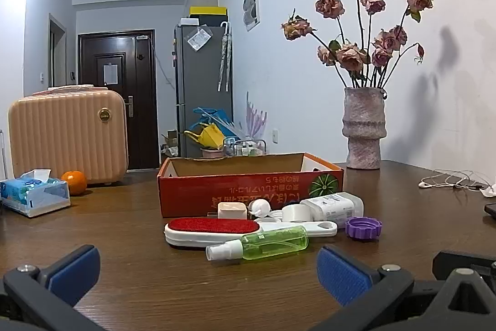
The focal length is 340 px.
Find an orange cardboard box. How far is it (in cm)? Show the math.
Pixel: (192, 187)
Endpoints: (158, 188), (342, 181)
Apparent size = √((342 − 158)² + (188 − 181)²) = 184 px
True size ≈ 32.3 cm
Distance from the camera = focal length × true size / apparent size = 340 × 32.3 / 184 = 59.7 cm
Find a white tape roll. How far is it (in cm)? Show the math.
Pixel: (298, 212)
Endpoints: (282, 213), (311, 213)
Apparent size = 311 − 282 = 29 px
True size ≈ 4.2 cm
Distance from the camera = focal length × true size / apparent size = 340 × 4.2 / 29 = 49.2 cm
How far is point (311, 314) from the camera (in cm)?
27.9
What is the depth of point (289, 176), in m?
0.573
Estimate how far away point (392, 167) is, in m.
0.954
